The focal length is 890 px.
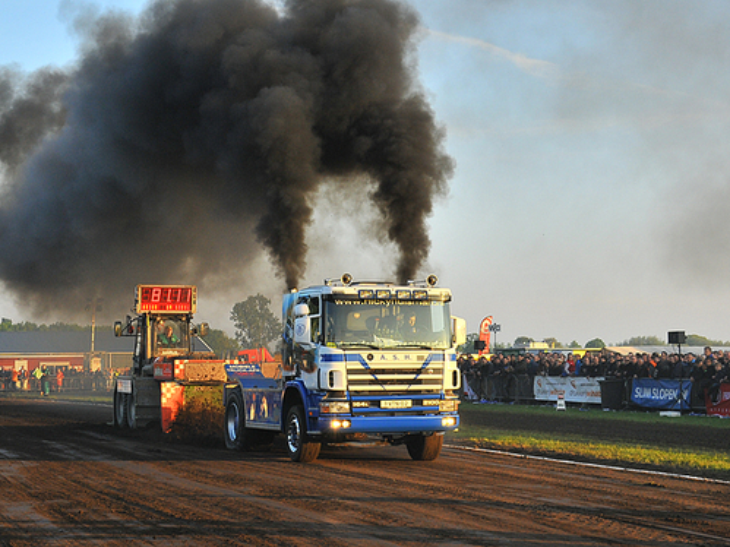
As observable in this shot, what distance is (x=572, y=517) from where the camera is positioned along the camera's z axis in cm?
891

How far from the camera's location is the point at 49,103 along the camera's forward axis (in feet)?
116

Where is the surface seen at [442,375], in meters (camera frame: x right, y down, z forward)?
(1.19, 1.56, 13.61)

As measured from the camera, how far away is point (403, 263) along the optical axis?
2121 cm

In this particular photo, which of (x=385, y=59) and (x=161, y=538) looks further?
(x=385, y=59)

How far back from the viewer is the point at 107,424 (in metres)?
23.9

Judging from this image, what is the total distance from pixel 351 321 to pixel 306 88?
13.8 m

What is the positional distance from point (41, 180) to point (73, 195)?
67.9 inches

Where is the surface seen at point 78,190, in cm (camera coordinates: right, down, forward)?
(-1068, -308, 3268)

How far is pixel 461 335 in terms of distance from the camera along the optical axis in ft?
44.7

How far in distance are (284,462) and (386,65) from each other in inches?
582

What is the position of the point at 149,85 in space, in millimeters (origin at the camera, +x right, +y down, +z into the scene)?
(-7274, -6358, 29783)

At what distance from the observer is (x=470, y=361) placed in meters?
33.3

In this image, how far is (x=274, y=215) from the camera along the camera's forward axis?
2275 cm

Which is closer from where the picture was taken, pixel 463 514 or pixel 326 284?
pixel 463 514

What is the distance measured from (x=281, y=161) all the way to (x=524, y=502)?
15.2 m

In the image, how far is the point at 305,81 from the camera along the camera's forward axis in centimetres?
2566

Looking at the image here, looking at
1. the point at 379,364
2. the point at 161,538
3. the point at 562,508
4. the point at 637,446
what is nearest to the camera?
the point at 161,538

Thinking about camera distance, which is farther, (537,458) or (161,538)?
(537,458)

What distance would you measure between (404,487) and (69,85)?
91.0 feet

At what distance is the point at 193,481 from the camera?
11.7 m

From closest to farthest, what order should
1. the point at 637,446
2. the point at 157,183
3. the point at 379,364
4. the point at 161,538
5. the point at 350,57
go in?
the point at 161,538
the point at 379,364
the point at 637,446
the point at 350,57
the point at 157,183

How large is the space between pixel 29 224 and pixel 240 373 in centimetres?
2036
